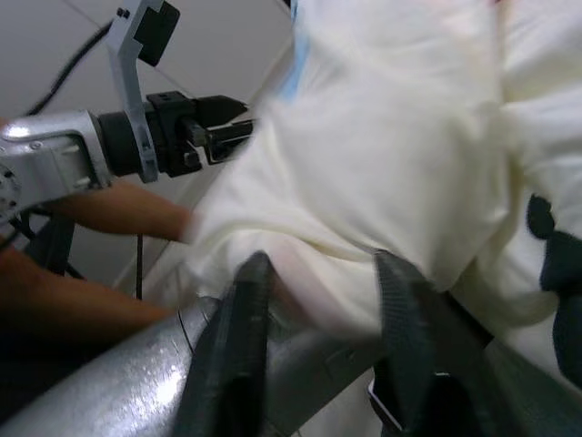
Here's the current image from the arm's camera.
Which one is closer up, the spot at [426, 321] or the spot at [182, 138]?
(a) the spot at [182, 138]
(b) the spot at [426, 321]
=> b
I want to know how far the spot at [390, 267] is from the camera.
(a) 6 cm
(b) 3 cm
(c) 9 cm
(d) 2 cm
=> c
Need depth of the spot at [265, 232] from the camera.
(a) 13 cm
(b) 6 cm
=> a
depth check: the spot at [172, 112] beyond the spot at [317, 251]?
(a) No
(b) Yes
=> b
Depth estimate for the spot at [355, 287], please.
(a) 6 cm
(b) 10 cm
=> b
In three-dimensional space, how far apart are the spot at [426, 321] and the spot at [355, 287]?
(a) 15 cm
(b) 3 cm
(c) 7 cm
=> b
